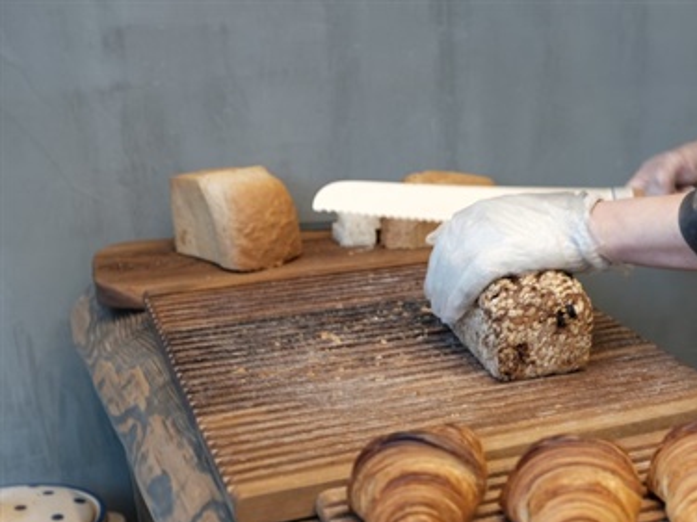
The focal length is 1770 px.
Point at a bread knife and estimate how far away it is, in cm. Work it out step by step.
Location: (426, 199)
Edge pixels: (315, 199), (634, 192)
Size in pixels = sqrt((634 - 315)**2 + (199 - 192)**2) = 319 px
True size ~ 26.2 cm
Distance = focal length * true size / size in pixels = 1770 * 26.2 / 319 = 145.4 cm
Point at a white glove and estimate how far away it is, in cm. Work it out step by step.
Location: (508, 246)
Edge pixels: (426, 275), (599, 199)
Size in pixels = sqrt((599 - 426)**2 + (275 - 199)**2) = 189 px
True size ~ 14.0 cm
Distance = focal length * true size / size in pixels = 1770 * 14.0 / 189 = 131.1 cm
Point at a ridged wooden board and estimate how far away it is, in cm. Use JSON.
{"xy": [381, 378], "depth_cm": 129.9}
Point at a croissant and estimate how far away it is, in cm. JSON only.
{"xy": [417, 493], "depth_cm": 103.9}
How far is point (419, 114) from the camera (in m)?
1.710
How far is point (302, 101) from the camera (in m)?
1.656
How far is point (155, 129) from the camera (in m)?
1.605
